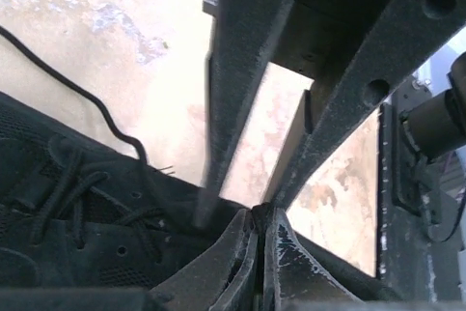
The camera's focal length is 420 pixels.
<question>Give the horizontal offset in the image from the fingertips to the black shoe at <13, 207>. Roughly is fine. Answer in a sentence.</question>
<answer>In the left-right direction, the black shoe at <13, 207> is displaced from the claw by 9 cm to the left.</answer>
